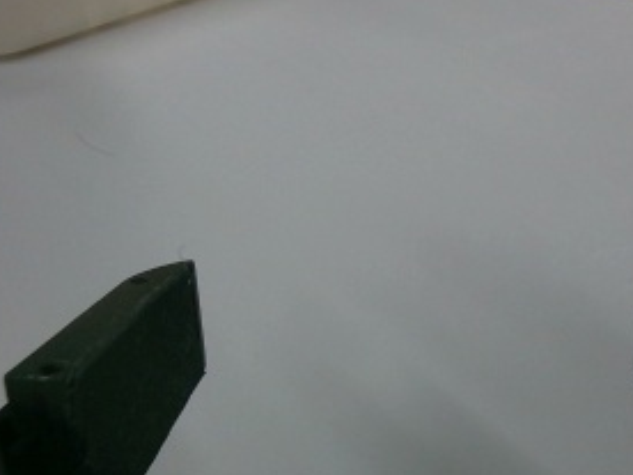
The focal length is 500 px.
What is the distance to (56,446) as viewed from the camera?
6.4 centimetres

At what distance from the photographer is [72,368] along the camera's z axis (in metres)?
0.064

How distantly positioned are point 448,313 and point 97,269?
12.3cm

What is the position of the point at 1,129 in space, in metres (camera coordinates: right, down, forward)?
(-0.145, -0.050, 0.251)

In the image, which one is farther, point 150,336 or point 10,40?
point 10,40

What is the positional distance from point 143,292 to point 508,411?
4.13 inches

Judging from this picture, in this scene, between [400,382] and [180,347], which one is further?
[400,382]

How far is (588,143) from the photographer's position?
0.221 meters

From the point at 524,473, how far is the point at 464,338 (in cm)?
4.3

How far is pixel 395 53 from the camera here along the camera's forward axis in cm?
29.0

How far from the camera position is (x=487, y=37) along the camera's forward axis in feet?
0.988

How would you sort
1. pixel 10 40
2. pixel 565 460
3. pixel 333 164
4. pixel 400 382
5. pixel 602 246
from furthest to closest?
pixel 10 40 > pixel 333 164 > pixel 602 246 > pixel 400 382 > pixel 565 460

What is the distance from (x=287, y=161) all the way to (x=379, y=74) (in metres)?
0.090

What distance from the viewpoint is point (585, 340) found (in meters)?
0.149

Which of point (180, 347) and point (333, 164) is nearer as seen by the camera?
point (180, 347)

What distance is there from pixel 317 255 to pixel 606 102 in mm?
180

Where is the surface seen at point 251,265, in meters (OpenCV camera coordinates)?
(-0.023, 0.010, 0.181)

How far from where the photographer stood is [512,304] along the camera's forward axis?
16.0cm

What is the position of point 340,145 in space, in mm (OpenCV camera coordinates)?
(12, -42, 229)

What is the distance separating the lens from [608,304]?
15.7 centimetres

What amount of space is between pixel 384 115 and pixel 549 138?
8.0 cm

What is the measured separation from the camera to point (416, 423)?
13.5 centimetres

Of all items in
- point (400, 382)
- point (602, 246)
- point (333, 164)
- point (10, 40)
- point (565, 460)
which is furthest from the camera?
point (10, 40)
